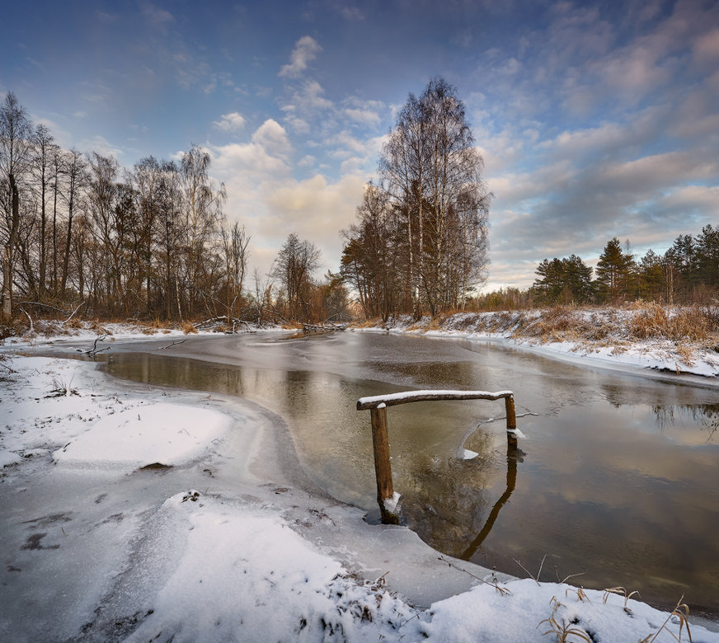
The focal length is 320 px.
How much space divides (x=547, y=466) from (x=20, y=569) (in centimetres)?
437

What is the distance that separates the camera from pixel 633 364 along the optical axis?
888cm

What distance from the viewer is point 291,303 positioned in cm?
3534

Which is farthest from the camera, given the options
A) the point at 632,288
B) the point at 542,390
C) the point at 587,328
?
the point at 632,288

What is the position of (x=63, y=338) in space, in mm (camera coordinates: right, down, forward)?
(-15088, 859, 16268)

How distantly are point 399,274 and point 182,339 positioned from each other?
15.7m

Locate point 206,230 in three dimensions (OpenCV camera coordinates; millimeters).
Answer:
(-12025, -7168, 25161)

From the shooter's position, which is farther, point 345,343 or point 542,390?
point 345,343

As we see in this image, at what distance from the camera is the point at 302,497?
2.86m

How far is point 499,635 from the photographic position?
133 centimetres

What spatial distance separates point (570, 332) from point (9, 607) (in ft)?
48.1

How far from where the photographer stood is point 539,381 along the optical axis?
7462mm

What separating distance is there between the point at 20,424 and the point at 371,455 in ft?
14.4

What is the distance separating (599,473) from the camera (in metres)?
3.42

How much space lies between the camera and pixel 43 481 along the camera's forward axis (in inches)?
110

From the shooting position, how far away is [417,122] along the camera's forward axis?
1970 cm

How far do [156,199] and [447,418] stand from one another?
27060 millimetres

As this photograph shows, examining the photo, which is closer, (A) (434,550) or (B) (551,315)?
(A) (434,550)

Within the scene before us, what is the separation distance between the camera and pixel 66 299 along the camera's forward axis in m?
24.0

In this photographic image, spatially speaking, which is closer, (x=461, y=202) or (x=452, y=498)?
(x=452, y=498)

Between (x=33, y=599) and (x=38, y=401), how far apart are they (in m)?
4.48

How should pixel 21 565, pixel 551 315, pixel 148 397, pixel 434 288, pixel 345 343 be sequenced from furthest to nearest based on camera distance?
pixel 434 288, pixel 345 343, pixel 551 315, pixel 148 397, pixel 21 565

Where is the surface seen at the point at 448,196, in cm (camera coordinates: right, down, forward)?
(544, -767, 1973)
